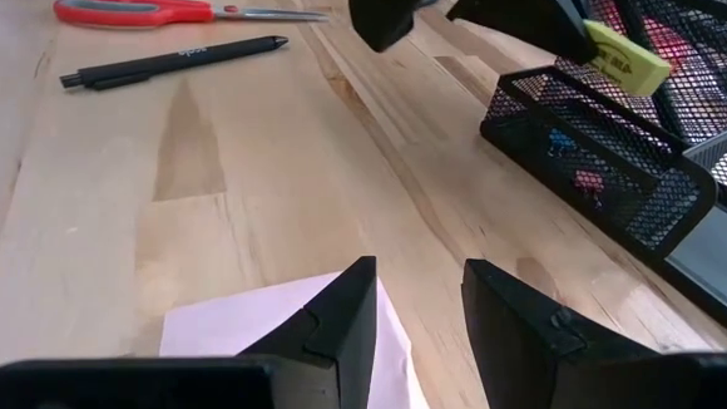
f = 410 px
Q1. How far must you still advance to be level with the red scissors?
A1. 23.0 cm

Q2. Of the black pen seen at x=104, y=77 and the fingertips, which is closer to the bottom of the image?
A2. The fingertips

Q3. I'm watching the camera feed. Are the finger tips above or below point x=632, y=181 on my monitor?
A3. Below

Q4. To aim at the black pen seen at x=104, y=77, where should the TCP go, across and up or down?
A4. 17.2 cm left; 4.2 cm up

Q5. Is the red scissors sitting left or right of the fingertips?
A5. Left

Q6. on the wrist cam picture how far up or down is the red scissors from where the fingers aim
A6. 8.7 cm up

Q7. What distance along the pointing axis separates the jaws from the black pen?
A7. 14.4 cm

